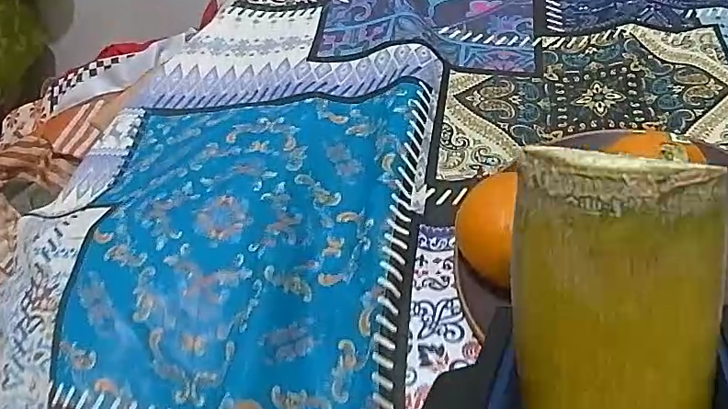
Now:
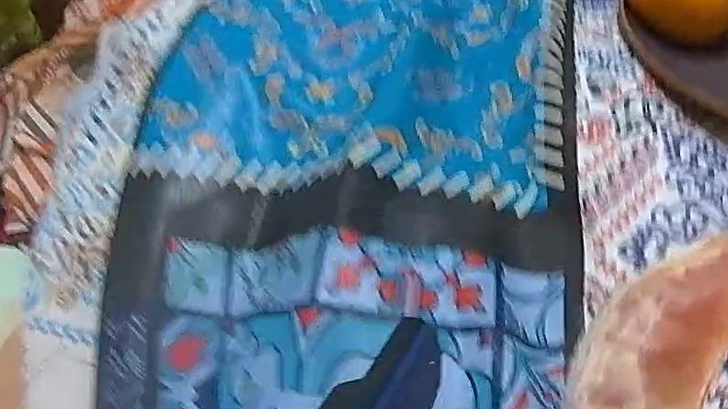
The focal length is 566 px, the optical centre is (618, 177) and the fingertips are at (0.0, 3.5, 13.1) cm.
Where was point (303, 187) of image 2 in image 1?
out of view
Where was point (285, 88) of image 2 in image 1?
[164, 338]
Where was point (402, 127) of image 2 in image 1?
[258, 397]
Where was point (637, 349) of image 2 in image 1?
out of view
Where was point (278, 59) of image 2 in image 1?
[155, 308]
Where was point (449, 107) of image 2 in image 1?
[302, 363]
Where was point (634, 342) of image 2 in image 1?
out of view
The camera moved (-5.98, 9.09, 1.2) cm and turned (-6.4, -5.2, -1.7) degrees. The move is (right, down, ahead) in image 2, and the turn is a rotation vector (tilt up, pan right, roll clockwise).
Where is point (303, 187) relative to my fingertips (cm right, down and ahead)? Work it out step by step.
Same point in image 1: out of view, so can't triangulate
Depth by eye ≈ 20.3 cm
Right of the camera ≈ -12.7 cm
Down from the camera ≈ 0.4 cm
Offset = (right, down, depth) - fingertips = (-12.7, 0.4, 20.3) - (0.0, 3.5, 13.1) = (-12.7, -3.1, 7.2) cm
Would closing now pinch that exact spot? no
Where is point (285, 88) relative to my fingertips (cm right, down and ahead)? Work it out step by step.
Same point in image 1: (164, 338)
Lens distortion: too large to triangulate
Depth by eye ≈ 22.3 cm
Right of the camera ≈ -15.1 cm
Down from the camera ≈ -4.0 cm
Offset = (right, down, depth) - fingertips = (-15.1, -4.0, 22.3) - (0.0, 3.5, 13.1) = (-15.1, -7.5, 9.2) cm
Would closing now pinch that exact spot? no
